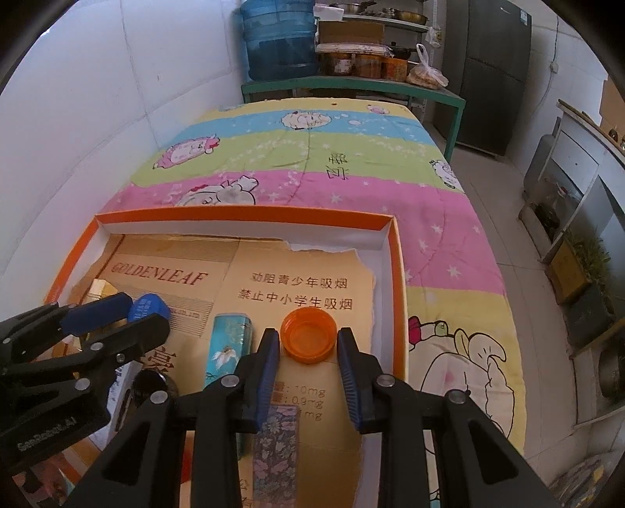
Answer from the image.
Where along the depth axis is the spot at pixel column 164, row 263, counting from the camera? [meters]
About 0.173 m from the camera.
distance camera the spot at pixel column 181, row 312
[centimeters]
About 14.6 cm from the camera.
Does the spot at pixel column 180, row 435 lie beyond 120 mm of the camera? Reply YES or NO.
NO.
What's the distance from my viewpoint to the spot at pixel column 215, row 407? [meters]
I'd estimate 0.065 m.
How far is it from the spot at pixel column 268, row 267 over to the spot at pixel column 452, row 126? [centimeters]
Roughly 94.0 cm.
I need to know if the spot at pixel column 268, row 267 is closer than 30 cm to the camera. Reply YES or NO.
YES.
